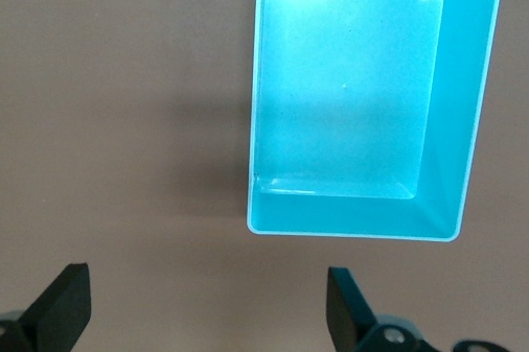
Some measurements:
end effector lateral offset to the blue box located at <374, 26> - right by 18.4 centimeters
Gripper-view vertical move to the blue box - up
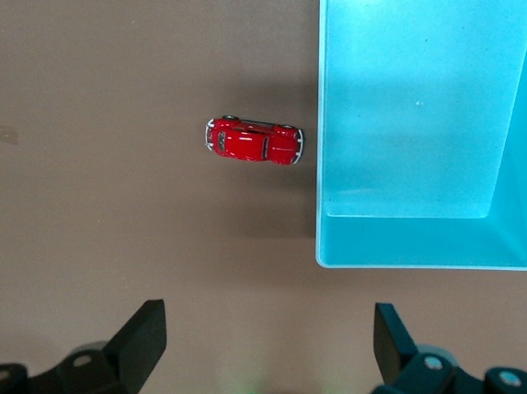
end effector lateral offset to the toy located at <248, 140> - left by 4.0 centimeters
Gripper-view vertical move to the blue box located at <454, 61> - up
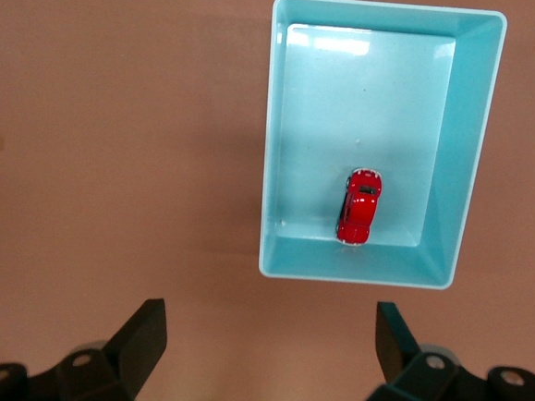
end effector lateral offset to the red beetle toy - right by 10.3 centimeters
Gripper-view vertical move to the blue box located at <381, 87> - up
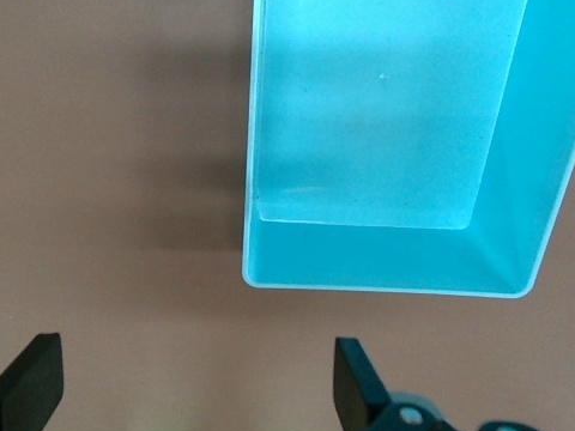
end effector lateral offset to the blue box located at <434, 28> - right by 18.7 centimeters
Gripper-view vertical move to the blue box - up
